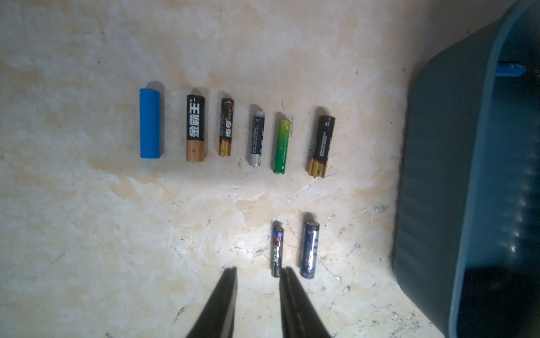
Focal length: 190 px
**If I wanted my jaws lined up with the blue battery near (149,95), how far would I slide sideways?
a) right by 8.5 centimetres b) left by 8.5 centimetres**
b)

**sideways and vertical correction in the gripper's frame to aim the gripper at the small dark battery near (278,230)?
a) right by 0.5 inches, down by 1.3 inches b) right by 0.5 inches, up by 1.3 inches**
a)

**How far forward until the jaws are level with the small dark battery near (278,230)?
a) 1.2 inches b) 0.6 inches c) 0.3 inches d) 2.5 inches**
d)

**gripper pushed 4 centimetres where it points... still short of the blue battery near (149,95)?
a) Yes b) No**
a)

